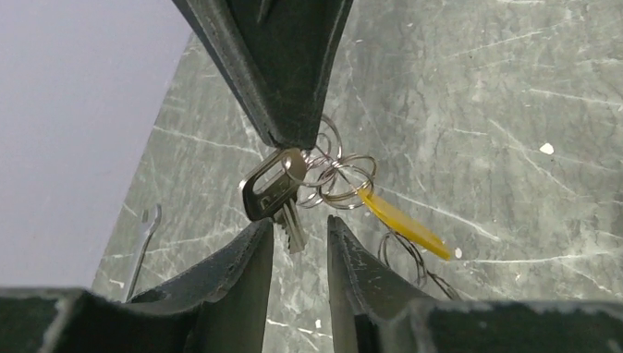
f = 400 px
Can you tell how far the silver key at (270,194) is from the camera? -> 13cm
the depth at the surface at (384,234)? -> 36cm
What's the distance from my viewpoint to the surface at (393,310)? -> 7cm
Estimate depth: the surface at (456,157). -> 35cm
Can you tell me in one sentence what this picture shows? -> A dark gripper is over a grey marbled surface with a bunch of wire rings, a metal key and a yellow strip near its fingers.
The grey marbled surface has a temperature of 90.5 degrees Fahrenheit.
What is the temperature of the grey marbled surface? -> 90.5 degrees Fahrenheit
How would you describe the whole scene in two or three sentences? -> Black gripper fingers reach in from the bottom, and another dark, tapered part comes down from the top towards a key on a tangle of metal rings. A narrow yellow piece sticks out to the right of the rings, with more looped wire below it. The surface is grey with pale veins, a fork lies at the left, and a plain pale lavender area fills the upper left.
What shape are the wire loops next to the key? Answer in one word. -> Round
